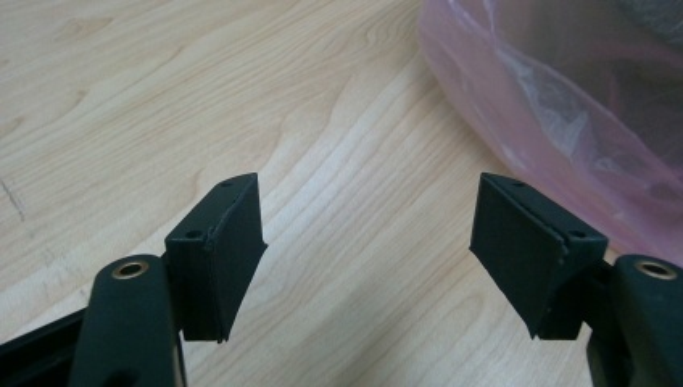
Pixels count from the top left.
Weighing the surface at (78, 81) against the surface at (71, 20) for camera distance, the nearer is the surface at (78, 81).
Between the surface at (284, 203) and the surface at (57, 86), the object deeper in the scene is the surface at (57, 86).
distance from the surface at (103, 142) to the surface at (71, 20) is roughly 13 centimeters
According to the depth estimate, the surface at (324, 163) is 18 centimeters from the camera.
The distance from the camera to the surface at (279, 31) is 24 centimeters.
